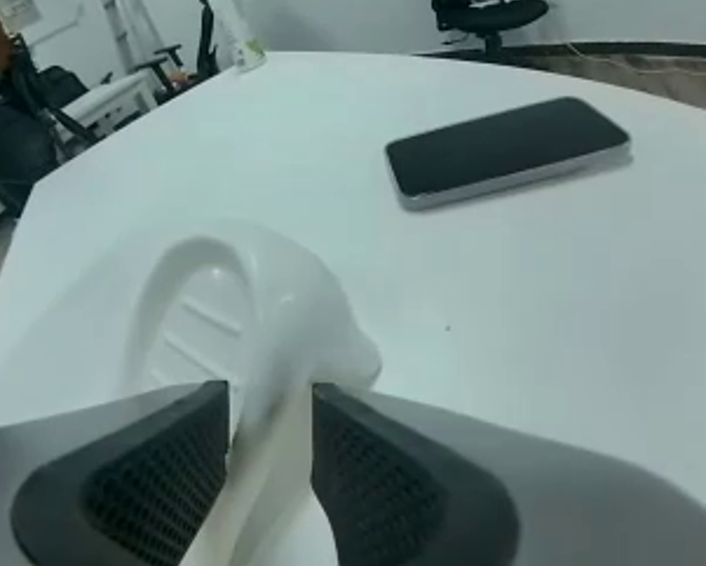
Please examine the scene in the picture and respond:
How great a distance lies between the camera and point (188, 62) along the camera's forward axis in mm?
2730

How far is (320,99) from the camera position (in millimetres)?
396

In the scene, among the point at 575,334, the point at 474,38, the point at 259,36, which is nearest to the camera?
the point at 575,334

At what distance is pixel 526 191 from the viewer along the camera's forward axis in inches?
8.69

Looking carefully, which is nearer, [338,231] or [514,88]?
[338,231]

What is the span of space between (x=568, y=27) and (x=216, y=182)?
2581 mm

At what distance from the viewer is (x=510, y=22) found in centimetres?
144.1

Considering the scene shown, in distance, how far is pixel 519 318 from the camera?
0.175 m

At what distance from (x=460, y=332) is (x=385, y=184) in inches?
5.17

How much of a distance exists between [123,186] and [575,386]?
480 millimetres

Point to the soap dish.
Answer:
[219,294]

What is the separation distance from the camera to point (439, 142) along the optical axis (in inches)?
10.07

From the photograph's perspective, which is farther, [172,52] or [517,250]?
[172,52]

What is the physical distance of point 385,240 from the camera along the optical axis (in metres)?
0.227

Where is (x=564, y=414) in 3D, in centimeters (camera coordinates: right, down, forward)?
(8.8, 5.6, 14.3)

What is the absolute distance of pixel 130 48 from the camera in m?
2.533

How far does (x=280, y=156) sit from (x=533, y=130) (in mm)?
225

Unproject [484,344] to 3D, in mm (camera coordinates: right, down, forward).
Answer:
(62, 30, 172)
